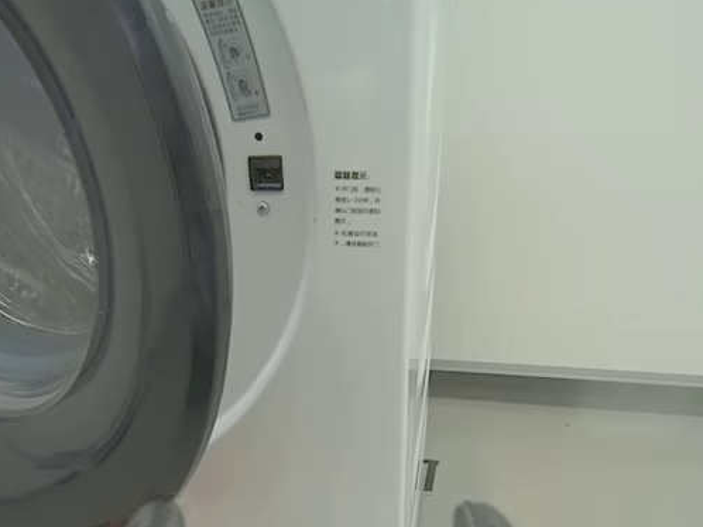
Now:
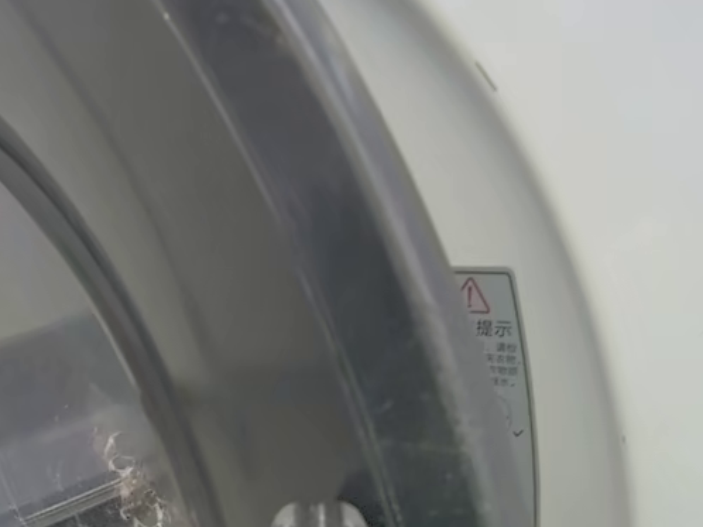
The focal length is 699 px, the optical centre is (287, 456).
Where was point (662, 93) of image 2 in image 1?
out of view
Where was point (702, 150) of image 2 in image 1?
out of view
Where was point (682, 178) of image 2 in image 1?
out of view
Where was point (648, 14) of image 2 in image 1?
out of view
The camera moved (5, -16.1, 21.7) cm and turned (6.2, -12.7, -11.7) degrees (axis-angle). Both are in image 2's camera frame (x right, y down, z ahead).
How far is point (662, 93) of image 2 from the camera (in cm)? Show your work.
In image 1: out of view, so can't triangulate
Depth ≈ 12.5 cm
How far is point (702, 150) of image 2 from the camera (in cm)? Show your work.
In image 1: out of view, so can't triangulate
Depth ≈ 12.5 cm
